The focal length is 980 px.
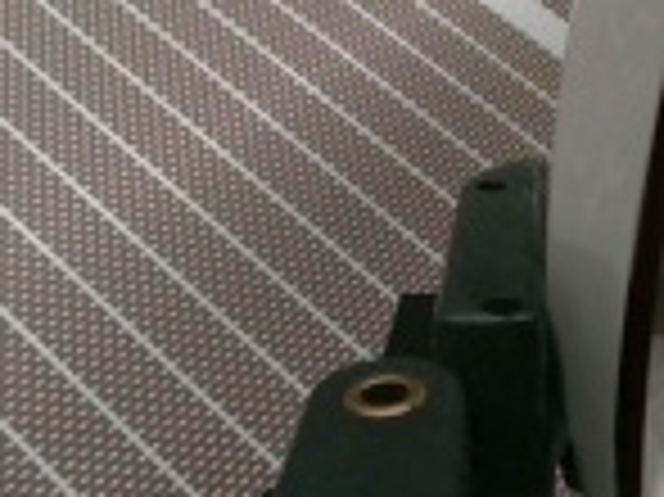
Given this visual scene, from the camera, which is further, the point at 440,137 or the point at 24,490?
the point at 440,137

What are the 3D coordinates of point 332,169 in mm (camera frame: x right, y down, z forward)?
(1, -17, 206)

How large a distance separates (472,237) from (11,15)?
16.4 cm

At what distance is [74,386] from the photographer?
182 mm

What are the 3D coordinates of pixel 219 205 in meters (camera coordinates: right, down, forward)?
(-0.021, -0.009, 0.201)

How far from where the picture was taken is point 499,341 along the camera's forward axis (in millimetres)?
76

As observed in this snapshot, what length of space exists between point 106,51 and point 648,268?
0.169m

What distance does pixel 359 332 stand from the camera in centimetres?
18.8

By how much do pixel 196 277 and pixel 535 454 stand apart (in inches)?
4.84

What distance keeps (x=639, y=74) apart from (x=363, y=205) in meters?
0.134

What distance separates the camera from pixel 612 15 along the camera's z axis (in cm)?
7.2

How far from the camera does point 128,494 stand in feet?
0.565

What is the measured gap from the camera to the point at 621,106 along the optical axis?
0.071 metres

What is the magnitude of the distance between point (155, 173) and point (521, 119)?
0.256 ft

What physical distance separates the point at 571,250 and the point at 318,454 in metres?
0.027

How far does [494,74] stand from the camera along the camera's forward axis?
0.221m

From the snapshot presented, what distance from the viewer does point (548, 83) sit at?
220 millimetres

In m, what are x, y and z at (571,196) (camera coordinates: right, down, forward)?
(0.019, -0.004, 0.077)

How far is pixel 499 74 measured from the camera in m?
0.222

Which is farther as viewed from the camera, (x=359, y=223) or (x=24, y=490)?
(x=359, y=223)
